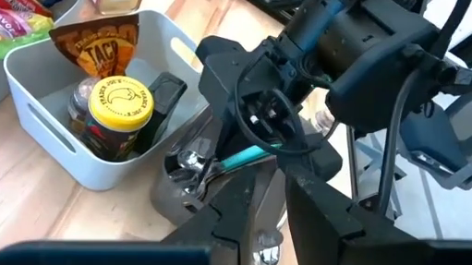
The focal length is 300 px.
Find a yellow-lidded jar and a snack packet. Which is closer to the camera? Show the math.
Yellow-lidded jar: at (121, 99), depth ≈ 23.8 cm
Snack packet: at (96, 42), depth ≈ 27.9 cm
Comparison: 23.8 < 27.9
Answer: yellow-lidded jar
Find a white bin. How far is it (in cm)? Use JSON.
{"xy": [44, 77], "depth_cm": 29.2}
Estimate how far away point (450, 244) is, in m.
0.035
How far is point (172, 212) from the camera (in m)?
0.293
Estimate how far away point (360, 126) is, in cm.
20.3
